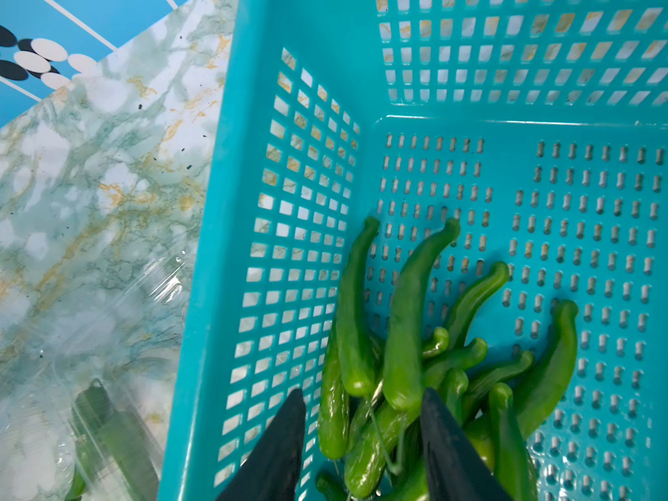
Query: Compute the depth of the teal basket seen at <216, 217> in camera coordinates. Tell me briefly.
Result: Close to 11.7 centimetres.
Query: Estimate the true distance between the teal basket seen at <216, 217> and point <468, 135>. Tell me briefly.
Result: Around 16.3 centimetres.
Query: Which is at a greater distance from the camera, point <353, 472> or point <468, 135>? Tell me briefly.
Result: Point <468, 135> is more distant.
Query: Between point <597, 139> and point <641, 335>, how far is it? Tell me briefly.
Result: I'd say 11.0 centimetres.
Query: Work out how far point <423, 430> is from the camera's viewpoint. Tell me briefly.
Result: About 7.4 centimetres.
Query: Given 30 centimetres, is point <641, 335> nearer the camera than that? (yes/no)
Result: yes
